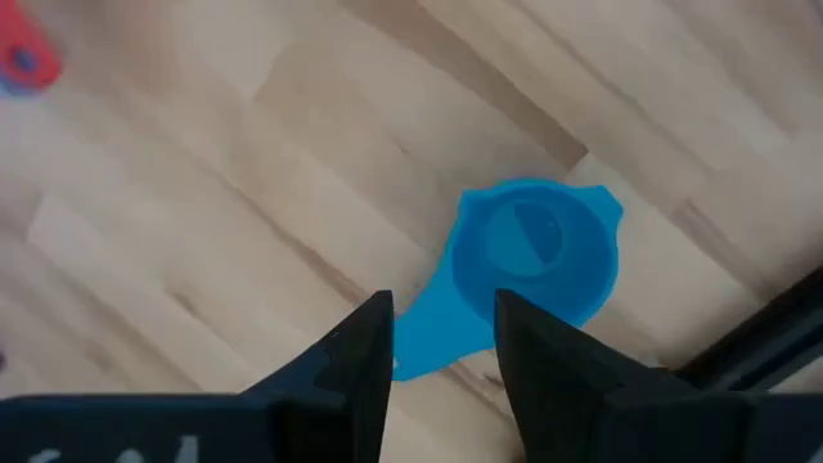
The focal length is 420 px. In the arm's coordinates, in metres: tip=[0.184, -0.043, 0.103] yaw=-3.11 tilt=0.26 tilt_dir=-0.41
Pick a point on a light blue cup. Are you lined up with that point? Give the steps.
Light blue cup: at (533, 239)
Spot straight below the gripper: (477, 226)
Error right in the picture ≈ 0.027 m
Error up in the picture ≈ -0.010 m
Picture right, in the arm's axes = (cos(yaw), sin(yaw)) = (cos(-3.11), sin(-3.11)) = (-1.000, -0.032)
Picture up, in the arm's axes = (-sin(yaw), cos(yaw)) = (0.032, -1.000)
Move = error right × picture right + error up × picture up = 0.027 × (-1.000, -0.032) + (-0.010) × (0.032, -1.000) = (-0.027, 0.009) m
New position = tip + move = (0.184, -0.043) + (-0.027, 0.009) = (0.157, -0.034) m
Length of the move = √((-0.027)² + 0.009²) = 0.028 m
Lined up (within 0.02 m)? 0.028 ≥ 0.02, so no
